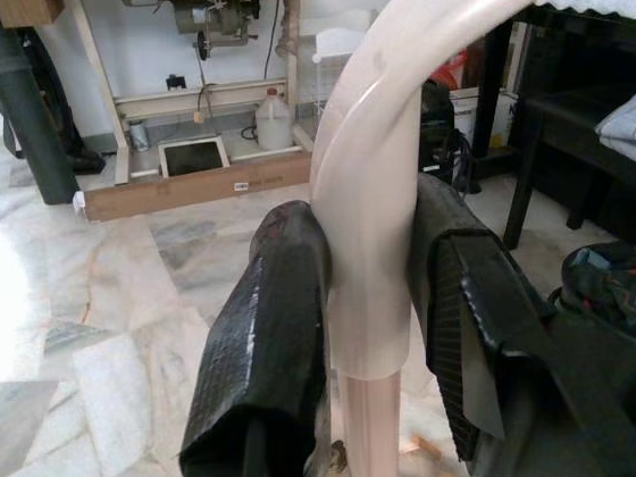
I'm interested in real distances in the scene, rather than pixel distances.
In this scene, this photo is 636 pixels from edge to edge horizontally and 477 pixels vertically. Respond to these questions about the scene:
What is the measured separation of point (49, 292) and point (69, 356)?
290mm

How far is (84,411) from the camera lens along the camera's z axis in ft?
3.32

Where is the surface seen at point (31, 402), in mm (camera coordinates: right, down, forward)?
(-642, 368, 1037)

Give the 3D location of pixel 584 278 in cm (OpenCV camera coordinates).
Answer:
(54.1, 8.2, 92.7)

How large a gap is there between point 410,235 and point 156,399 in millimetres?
1078

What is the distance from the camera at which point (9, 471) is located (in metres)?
0.91

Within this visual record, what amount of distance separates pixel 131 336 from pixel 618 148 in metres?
1.23

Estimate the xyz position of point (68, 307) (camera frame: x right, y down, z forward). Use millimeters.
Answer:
(-695, 191, 1287)

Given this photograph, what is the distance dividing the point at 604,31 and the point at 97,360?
4.695ft

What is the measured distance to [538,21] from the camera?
1.22 metres

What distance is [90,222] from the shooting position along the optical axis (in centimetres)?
163.5

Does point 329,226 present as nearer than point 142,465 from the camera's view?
Yes

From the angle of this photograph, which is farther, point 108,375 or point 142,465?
point 108,375

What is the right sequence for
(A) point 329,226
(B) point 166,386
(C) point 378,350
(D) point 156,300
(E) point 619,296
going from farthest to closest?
(D) point 156,300 → (B) point 166,386 → (E) point 619,296 → (C) point 378,350 → (A) point 329,226

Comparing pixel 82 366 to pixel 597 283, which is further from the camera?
pixel 82 366

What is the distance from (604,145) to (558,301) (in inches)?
14.64

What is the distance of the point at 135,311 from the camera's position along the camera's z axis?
1.26 metres

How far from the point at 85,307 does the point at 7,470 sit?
456mm

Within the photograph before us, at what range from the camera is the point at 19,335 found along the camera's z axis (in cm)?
120.6

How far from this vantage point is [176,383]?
1065 mm

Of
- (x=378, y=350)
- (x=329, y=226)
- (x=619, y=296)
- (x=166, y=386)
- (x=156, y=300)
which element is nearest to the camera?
(x=329, y=226)

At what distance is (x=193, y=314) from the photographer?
1248mm

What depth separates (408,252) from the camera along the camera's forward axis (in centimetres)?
9.2
